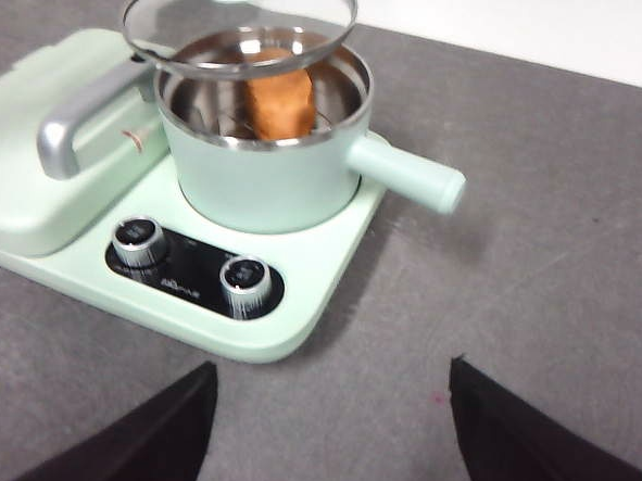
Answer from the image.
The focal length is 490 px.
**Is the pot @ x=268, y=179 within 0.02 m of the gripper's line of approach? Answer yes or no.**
No.

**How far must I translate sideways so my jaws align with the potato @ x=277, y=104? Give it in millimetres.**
Left 39 mm.

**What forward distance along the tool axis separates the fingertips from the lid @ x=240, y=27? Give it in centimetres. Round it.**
Around 33 cm.

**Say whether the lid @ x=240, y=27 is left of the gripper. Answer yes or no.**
Yes.

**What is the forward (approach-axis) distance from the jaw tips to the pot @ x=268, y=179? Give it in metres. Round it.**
Around 0.22 m.

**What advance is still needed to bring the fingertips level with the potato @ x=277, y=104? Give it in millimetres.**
Around 264 mm.

